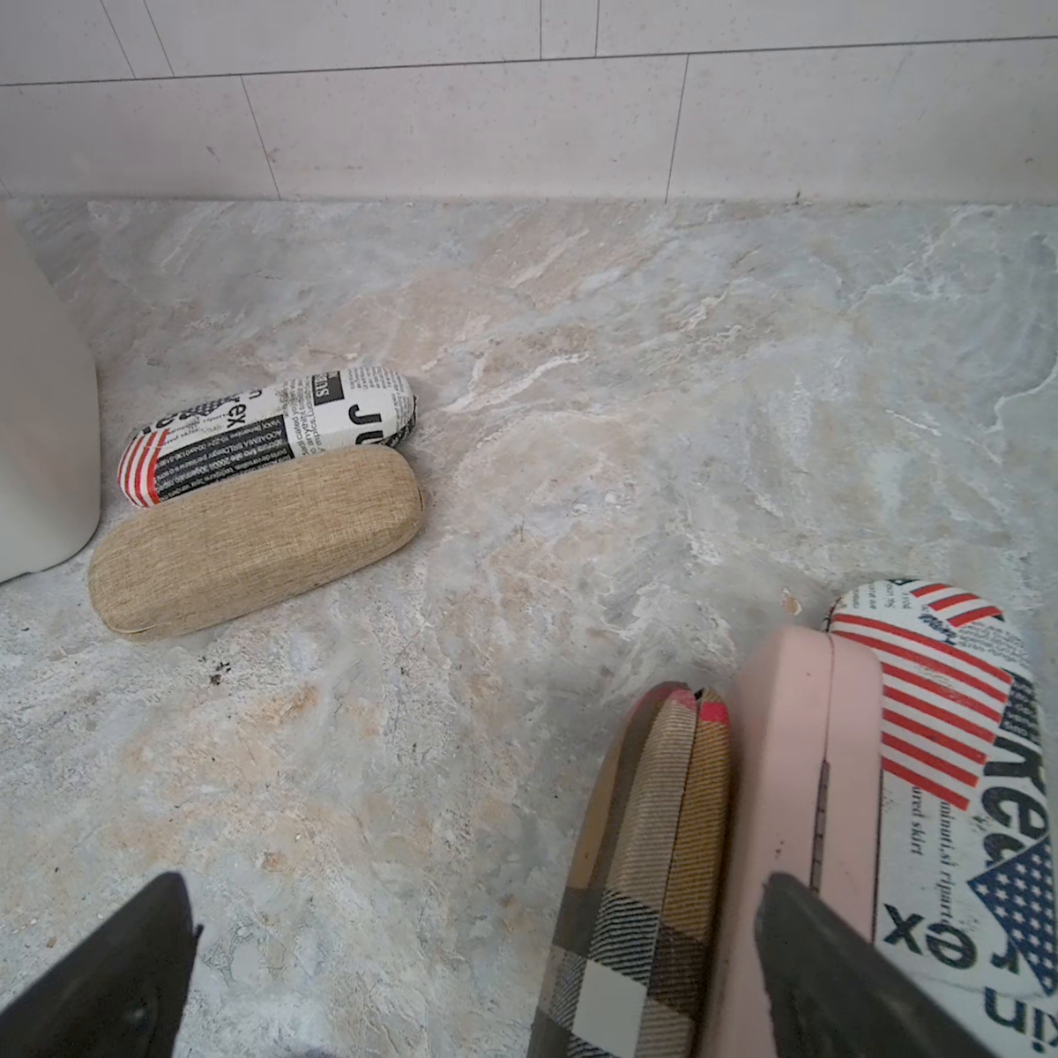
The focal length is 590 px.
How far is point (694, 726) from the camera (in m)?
0.185
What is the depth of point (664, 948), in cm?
15.8
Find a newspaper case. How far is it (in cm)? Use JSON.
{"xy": [267, 432], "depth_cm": 30.9}
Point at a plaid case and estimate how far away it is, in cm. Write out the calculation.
Pixel: (645, 871)
Opposite edges: (572, 865), (718, 889)
Apparent size = sqrt((718 - 572)^2 + (889 - 865)^2) = 148 px
True size: about 4.1 cm
Distance from the camera = focal length * true size / apparent size = 590 * 4.1 / 148 = 16.3 cm
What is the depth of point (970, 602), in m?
0.222
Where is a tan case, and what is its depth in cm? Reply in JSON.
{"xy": [257, 540], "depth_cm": 27.5}
